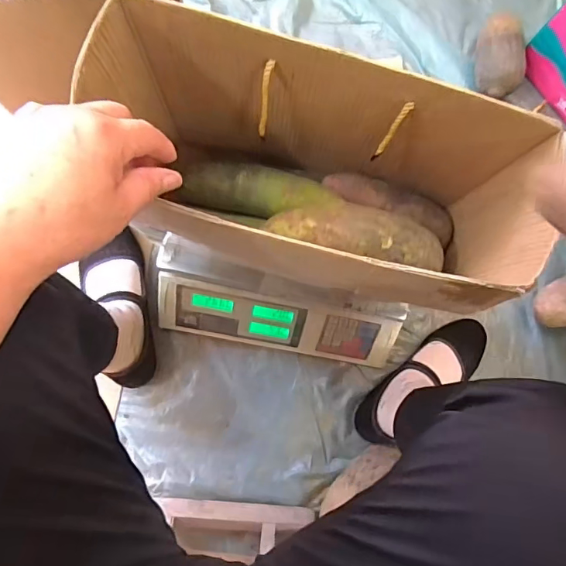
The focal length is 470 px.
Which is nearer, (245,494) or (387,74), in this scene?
(387,74)

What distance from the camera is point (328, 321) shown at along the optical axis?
638mm

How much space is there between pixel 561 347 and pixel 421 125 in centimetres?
50.7

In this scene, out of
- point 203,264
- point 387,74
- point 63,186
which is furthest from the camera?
point 203,264

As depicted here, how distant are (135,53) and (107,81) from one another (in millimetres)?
41

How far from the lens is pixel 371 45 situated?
2.481 ft

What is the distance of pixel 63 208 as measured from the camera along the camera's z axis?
237 mm

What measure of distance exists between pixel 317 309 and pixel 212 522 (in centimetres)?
32.6

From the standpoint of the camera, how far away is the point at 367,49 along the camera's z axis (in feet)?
2.48

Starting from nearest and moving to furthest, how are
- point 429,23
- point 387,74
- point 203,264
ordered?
point 387,74, point 203,264, point 429,23

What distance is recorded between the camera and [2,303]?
22.8cm

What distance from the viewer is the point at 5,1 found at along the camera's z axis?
0.47m

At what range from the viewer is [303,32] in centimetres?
79.4

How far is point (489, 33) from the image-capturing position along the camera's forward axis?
72.5 cm

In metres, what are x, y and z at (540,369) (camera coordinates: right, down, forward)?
(0.415, 0.140, 0.723)

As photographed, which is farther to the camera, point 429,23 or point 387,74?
point 429,23

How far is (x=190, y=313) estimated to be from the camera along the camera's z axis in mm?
653

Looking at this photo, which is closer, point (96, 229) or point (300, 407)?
point (96, 229)

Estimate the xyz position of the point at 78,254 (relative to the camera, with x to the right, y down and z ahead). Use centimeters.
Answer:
(-10.7, -1.5, 25.2)

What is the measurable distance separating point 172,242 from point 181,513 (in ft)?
1.22

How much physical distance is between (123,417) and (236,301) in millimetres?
239

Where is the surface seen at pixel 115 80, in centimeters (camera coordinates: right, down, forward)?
(-13.6, -16.5, 39.6)

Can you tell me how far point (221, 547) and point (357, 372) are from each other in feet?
1.06
